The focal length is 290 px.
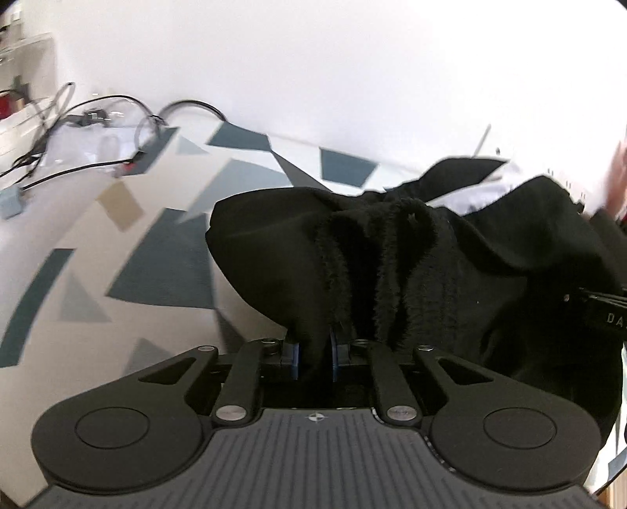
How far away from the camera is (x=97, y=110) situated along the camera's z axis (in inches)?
15.07

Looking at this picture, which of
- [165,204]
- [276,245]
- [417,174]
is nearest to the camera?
[276,245]

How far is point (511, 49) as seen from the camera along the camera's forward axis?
1.060 ft

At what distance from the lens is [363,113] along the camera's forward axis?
446 mm

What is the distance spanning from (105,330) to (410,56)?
1.766 ft

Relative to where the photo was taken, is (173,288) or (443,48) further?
(443,48)

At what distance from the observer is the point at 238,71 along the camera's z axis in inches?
15.58

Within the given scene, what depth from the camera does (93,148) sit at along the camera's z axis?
0.345 m

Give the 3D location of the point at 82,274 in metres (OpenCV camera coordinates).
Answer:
(-0.221, 0.014, 0.210)

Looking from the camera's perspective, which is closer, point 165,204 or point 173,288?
point 173,288

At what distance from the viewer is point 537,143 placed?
43.9 cm

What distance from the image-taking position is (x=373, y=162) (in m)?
0.490

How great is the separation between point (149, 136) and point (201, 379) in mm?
481

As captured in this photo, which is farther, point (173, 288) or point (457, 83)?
point (457, 83)

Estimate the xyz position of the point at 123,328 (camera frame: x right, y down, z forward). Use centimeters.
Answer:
(-15.9, 5.7, 19.8)

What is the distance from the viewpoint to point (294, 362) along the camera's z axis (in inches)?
3.91

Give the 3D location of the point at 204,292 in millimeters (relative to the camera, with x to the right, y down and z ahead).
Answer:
(-98, 29, 242)

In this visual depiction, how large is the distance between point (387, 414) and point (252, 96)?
49.8 cm

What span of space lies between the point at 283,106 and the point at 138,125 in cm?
26.5

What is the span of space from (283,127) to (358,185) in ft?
0.576

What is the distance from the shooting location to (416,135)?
0.465 meters

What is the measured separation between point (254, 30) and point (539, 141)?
0.582 meters

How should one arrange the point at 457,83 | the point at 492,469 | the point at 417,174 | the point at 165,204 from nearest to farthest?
the point at 492,469 → the point at 165,204 → the point at 457,83 → the point at 417,174
